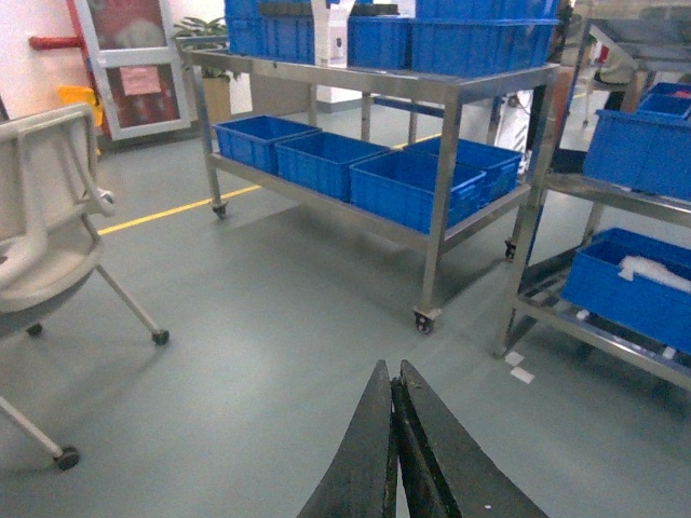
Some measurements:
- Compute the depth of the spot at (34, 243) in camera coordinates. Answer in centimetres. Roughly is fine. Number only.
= 99
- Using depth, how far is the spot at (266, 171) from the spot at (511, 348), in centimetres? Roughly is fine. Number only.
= 132
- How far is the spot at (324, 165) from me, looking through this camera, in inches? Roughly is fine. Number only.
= 69
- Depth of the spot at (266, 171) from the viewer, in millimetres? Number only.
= 2054
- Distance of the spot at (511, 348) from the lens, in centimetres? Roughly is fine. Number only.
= 161
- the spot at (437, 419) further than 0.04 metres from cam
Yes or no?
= Yes
